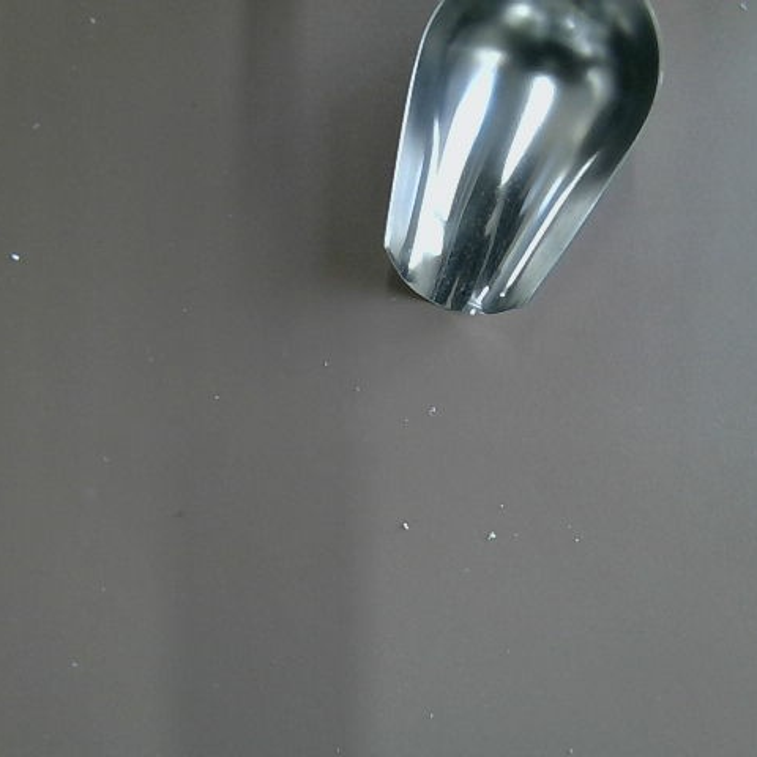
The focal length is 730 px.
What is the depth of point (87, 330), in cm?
34.7
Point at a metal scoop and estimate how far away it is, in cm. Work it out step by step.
Location: (533, 90)
Opposite edges: (402, 129), (615, 167)
Apparent size = √((615 - 402)² + (167 - 129)²) = 216 px
Real size ≈ 8.9 cm
Depth = focal length × real size / apparent size = 730 × 8.9 / 216 = 30.1 cm
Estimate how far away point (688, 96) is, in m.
0.33
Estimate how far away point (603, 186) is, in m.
0.30
